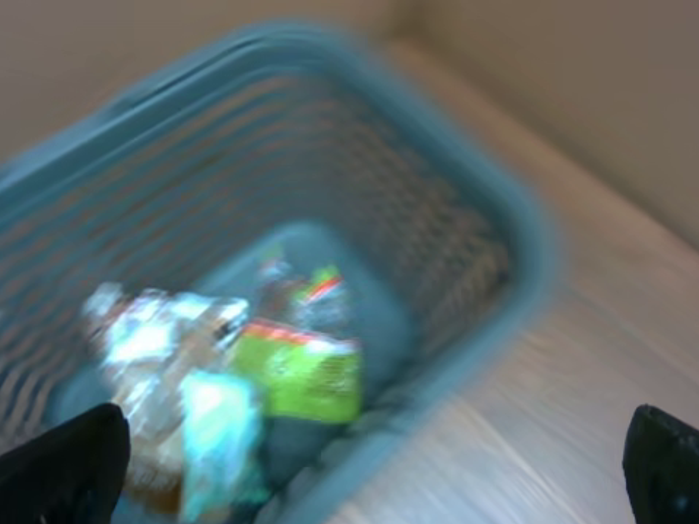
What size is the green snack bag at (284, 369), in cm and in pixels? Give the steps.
Physical size ~ 13.5 cm
Endpoints: (232, 363), (359, 379)
Size in pixels = sqrt((359 - 232)**2 + (379 - 363)**2) = 128 px
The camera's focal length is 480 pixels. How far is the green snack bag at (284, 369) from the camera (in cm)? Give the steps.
Distance = focal length * physical size / size in pixels = 480 * 13.5 / 128 = 50.6 cm
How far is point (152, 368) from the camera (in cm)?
46.2
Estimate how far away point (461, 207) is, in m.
0.348
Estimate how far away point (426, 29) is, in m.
0.764
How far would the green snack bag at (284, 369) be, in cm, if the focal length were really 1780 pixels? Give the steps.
Distance = focal length * physical size / size in pixels = 1780 * 13.5 / 128 = 187.7 cm
